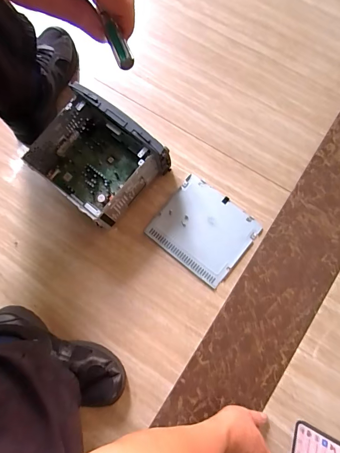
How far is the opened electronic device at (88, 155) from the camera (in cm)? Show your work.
Edge pixels: (69, 86), (170, 170)
Real size ≈ 24.7 cm
Apparent size = sqrt((170 - 69)^2 + (170 - 86)^2) = 131 px
Focal length ≈ 320 px
Distance = focal length * real size / apparent size = 320 * 24.7 / 131 = 60.3 cm
